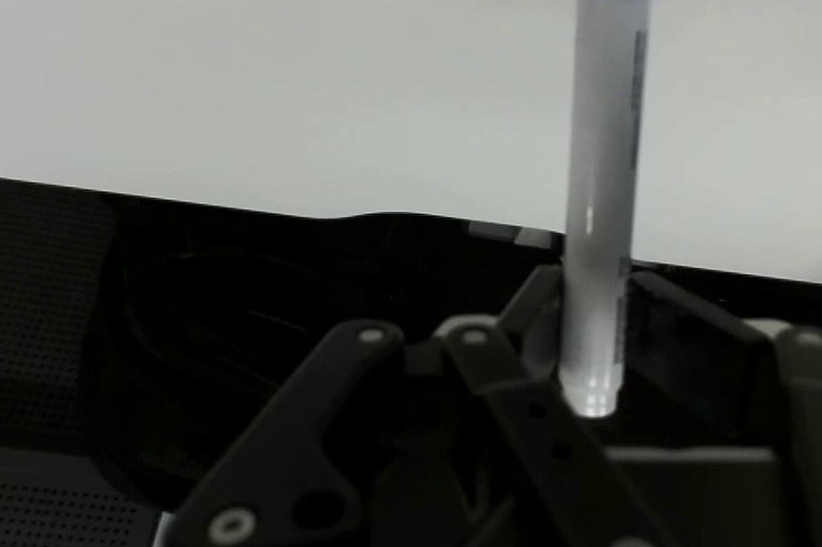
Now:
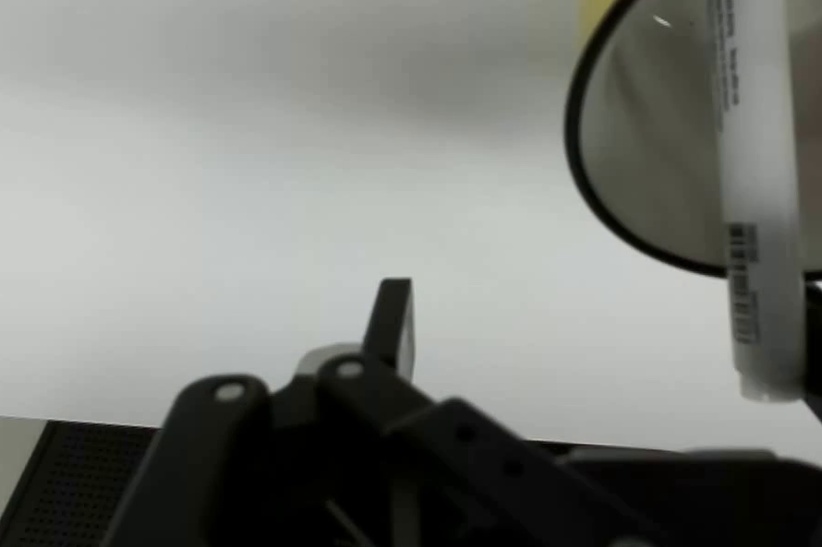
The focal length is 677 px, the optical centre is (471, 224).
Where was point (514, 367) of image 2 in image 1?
[420, 129]
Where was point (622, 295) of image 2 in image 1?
[516, 49]
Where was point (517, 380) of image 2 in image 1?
[422, 145]
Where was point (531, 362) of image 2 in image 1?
[435, 124]
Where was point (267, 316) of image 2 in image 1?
[190, 53]
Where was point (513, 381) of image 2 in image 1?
[419, 146]
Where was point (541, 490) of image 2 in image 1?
on the gripper
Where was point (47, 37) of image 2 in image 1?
out of view
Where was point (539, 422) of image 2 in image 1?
[440, 196]
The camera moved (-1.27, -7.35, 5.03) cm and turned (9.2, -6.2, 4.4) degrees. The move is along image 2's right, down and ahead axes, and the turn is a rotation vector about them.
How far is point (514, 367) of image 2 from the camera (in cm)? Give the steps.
In image 1: (420, 129)
Lens distortion: small
With the camera's turn undone = (420, 129) rotated by (-9.2, 6.2, -4.4) degrees = (491, 240)
Shift in y = 240 - 367 = -127 px
Pixels from centre = 240 - 224 = 16 px
Depth = (focal length * move down - pixels from centre * move ahead) / shift = (677 * (-7.35) - 16 * 5.03) / (-127) = (-4975.95 - 80.48) / (-127) = -5056.43 / (-127) = 39.8 cm
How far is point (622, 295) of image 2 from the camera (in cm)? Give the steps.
In image 1: (516, 49)
Lens distortion: small
With the camera's turn undone = (516, 49) rotated by (-9.2, 6.2, -4.4) degrees = (579, 154)
Shift in y = 154 - 295 = -141 px
Pixels from centre = 154 - 224 = -70 px
Depth = (focal length * move down - pixels from centre * move ahead) / shift = (677 * (-7.35) - (-70) * 5.03) / (-141) = (-4975.95 - (-352.1)) / (-141) = -4623.85 / (-141) = 32.8 cm
